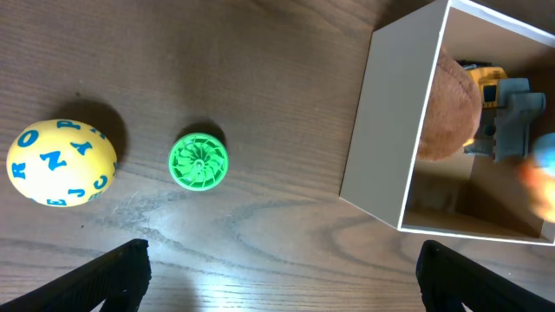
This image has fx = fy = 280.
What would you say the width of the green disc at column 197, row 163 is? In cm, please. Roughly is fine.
It's about 5 cm across.
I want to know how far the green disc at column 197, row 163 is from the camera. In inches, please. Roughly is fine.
It's about 10 in away.
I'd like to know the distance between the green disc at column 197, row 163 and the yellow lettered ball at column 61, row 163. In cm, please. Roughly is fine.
I'd say 10 cm.
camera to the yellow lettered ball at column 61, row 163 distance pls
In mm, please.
Close to 186 mm.
